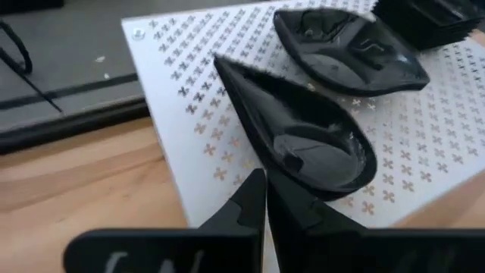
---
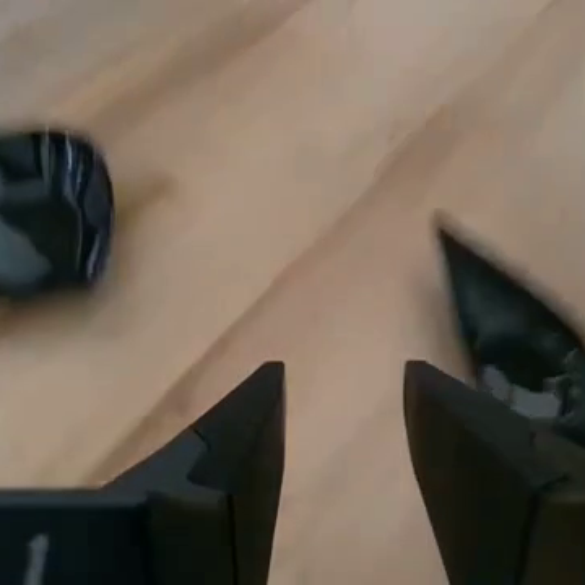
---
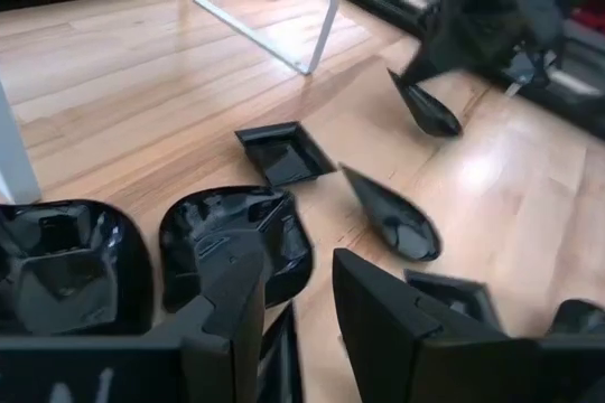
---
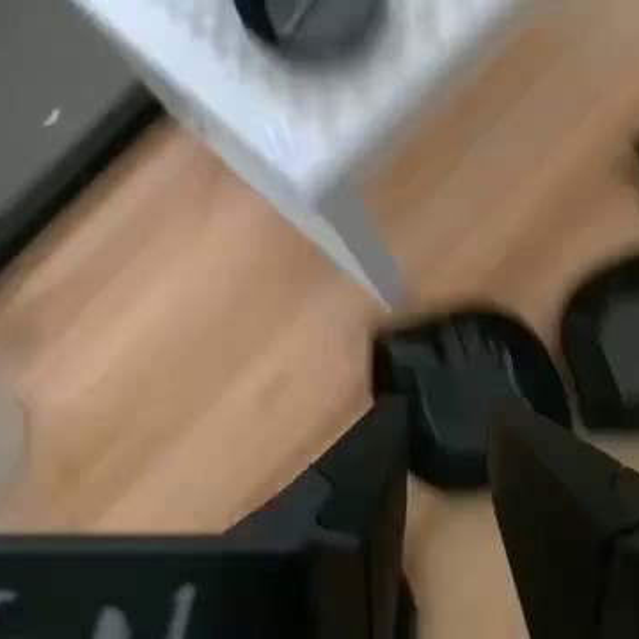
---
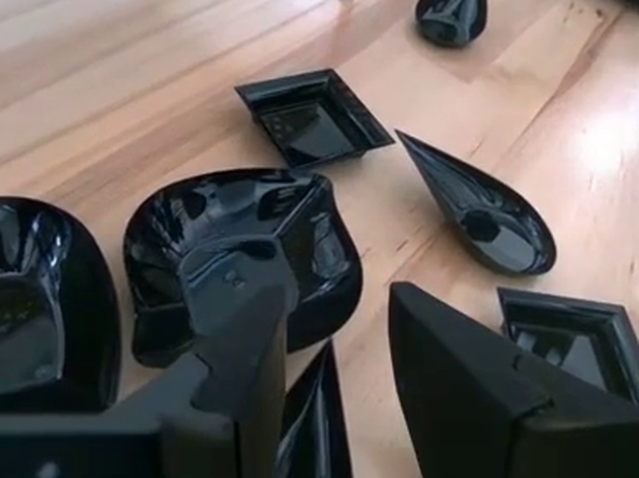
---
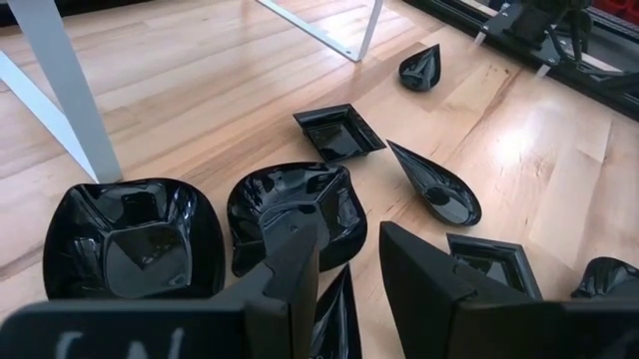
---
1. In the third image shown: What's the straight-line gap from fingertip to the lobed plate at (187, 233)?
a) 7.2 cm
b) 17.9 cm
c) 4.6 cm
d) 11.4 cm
d) 11.4 cm
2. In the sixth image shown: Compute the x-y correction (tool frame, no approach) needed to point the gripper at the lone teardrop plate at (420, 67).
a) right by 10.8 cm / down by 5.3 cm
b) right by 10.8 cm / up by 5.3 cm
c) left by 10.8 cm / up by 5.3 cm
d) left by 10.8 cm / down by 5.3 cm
b) right by 10.8 cm / up by 5.3 cm
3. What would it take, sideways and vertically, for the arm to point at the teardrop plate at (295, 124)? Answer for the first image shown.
right by 1.6 cm / up by 1.9 cm
